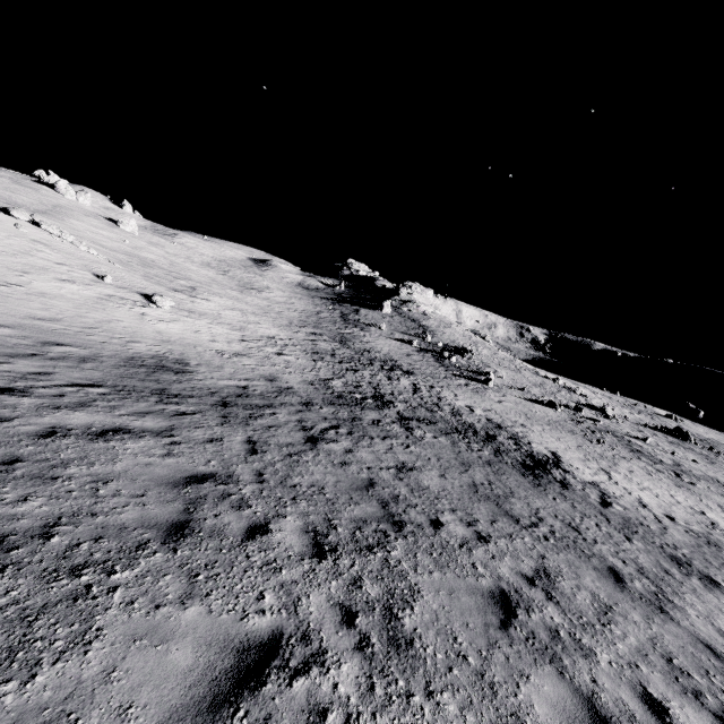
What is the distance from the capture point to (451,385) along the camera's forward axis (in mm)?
36438

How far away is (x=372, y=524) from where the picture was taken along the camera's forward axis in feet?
23.7

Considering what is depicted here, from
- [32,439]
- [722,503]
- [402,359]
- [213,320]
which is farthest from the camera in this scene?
[402,359]

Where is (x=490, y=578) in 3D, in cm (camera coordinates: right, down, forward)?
(230, 388, 648)

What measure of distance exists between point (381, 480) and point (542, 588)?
431 cm

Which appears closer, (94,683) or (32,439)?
(94,683)

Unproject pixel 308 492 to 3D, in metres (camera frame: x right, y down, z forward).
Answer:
(-1.16, 2.83, 7.84)

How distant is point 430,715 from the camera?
11.9 feet

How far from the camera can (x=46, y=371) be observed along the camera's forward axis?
10703 millimetres

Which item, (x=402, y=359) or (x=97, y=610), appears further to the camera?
(x=402, y=359)

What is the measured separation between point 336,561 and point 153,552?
2604 millimetres

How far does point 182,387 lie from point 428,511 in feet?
33.1

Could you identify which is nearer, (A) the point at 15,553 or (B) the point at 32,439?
(A) the point at 15,553

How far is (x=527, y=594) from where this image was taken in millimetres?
6340

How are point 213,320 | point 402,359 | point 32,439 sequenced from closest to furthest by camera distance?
point 32,439
point 213,320
point 402,359

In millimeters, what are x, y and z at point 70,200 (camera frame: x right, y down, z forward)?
(-51500, -28500, 64000)

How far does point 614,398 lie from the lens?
77062 millimetres

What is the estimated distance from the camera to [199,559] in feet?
15.7

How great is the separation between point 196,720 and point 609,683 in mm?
5163

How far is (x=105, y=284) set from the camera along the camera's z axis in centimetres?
2483

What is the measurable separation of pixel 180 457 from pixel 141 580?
387cm

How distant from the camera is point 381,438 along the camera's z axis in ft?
46.8

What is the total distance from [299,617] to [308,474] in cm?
453
